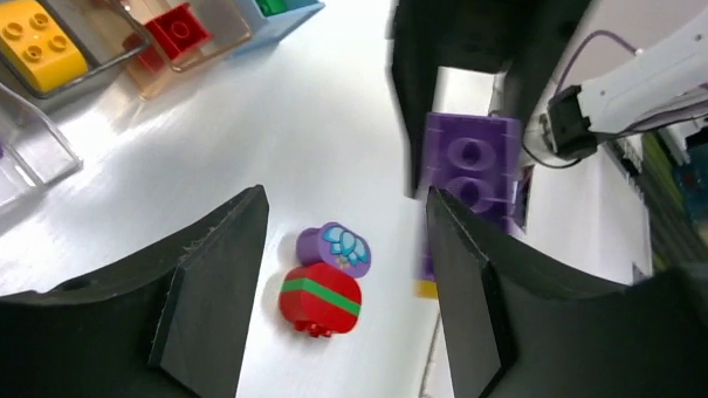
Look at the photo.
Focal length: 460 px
- If we want the yellow plastic brick near (22, 29) and the purple rectangular plastic brick near (472, 152) less likely to touch, which way should the yellow plastic brick near (22, 29) be nudged sideways in the picture, left or right?
- left
- If someone wants the gripper to touch the purple rectangular plastic brick near (472, 152), which way, right or left, should they move it in the camera's view?
- right
- In 'the yellow plastic brick near (22, 29) is ___ the camera than the purple rectangular plastic brick near (472, 152)', which phrase, farther from or closer to, would make the sentence wrong?
- closer to
- If the two objects were slid sideways until they lined up along the camera's line of sight, which would block the other from view, the purple rectangular plastic brick near (472, 152) or the yellow plastic brick near (22, 29)?
- the purple rectangular plastic brick
- Suppose someone nudged the yellow plastic brick near (22, 29) closer to the gripper. In the camera's view, would it shift left or right?
- right
- Zoomed in at the top of this image and scrolling down, which of the yellow plastic brick near (22, 29) or the purple rectangular plastic brick near (472, 152) comes into view first?
- the yellow plastic brick
